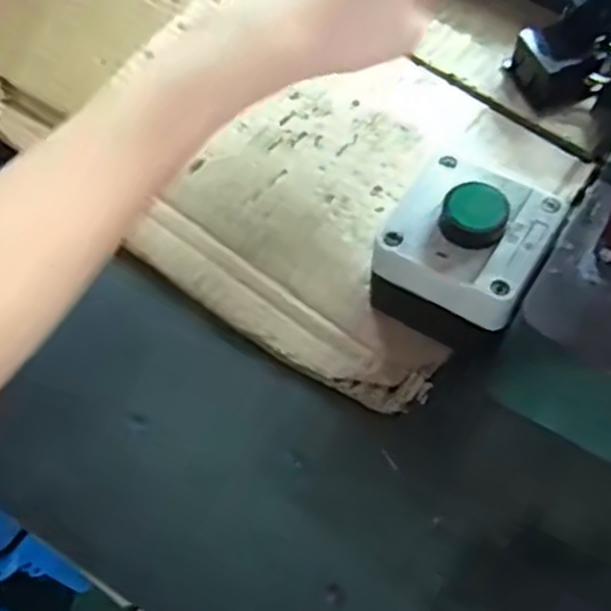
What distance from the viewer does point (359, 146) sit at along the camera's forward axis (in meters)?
0.44

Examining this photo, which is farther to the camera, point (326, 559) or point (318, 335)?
point (318, 335)

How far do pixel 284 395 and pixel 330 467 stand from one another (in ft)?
0.13

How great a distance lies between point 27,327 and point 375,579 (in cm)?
17.6

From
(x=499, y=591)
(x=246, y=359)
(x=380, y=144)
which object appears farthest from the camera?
(x=380, y=144)

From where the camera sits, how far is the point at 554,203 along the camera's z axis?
356 millimetres

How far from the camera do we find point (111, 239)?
12.48 inches

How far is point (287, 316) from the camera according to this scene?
1.262 feet

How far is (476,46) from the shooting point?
472 millimetres

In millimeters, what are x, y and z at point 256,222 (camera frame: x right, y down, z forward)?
(-25, -43, 411)

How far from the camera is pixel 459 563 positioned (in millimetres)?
331

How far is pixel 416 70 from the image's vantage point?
0.46 meters

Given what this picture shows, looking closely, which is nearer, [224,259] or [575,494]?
[575,494]

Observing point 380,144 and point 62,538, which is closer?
point 62,538

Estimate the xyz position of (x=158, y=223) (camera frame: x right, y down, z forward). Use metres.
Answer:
(-0.075, -0.041, 0.400)

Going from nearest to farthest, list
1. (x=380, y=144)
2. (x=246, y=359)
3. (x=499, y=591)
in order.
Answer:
(x=499, y=591), (x=246, y=359), (x=380, y=144)

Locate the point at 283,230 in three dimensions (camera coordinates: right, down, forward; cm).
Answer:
(-1.2, -3.8, 41.0)

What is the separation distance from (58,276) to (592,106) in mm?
313

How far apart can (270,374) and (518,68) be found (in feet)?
0.76

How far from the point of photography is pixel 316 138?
439 mm

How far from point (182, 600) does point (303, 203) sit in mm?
208

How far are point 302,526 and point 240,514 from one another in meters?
0.03

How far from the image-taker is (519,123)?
45.1 centimetres
